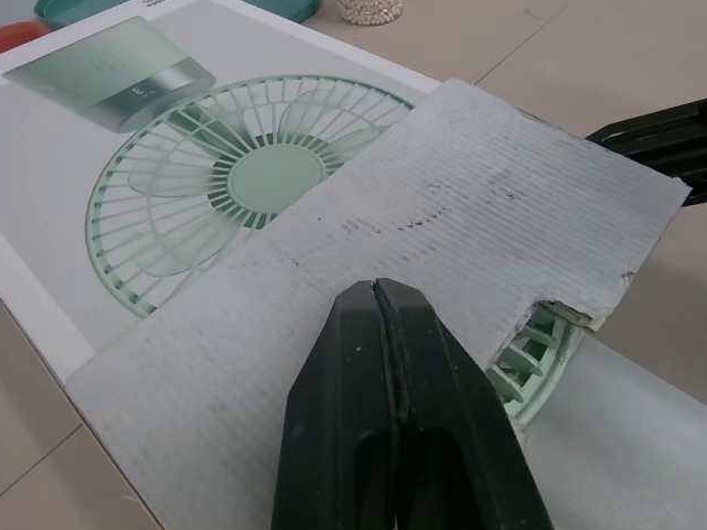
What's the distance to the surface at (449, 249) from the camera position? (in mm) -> 116
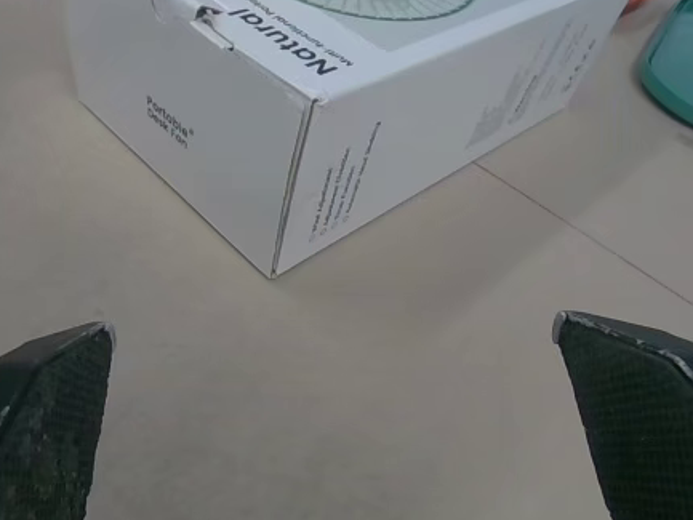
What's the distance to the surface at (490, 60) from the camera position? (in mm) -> 278
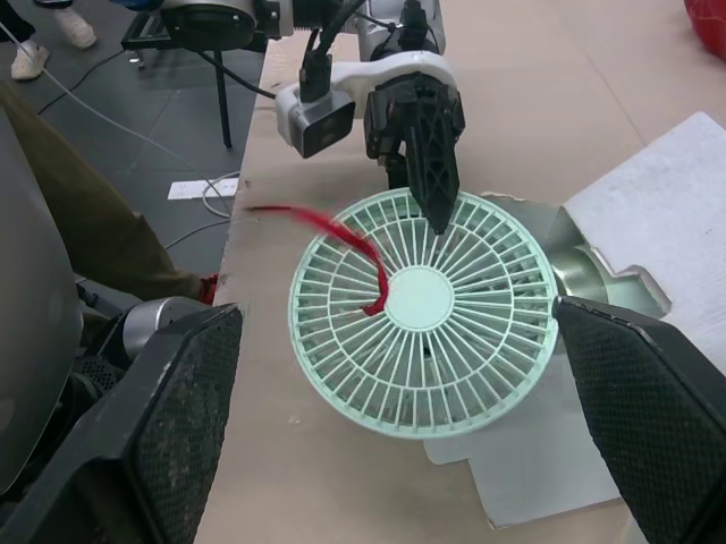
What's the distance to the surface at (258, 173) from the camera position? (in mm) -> 408
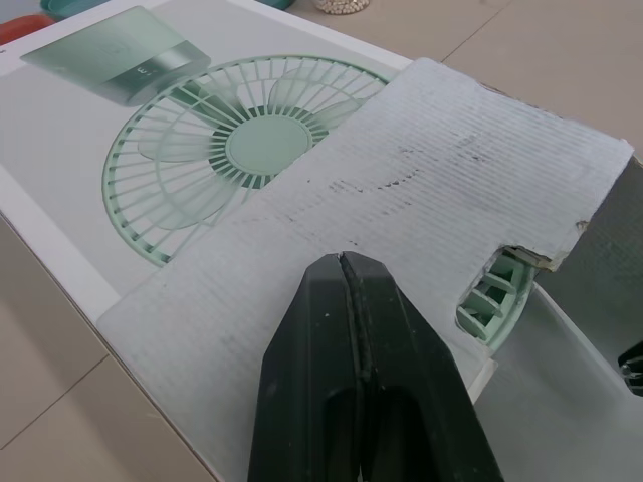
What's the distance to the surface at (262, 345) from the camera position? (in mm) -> 94
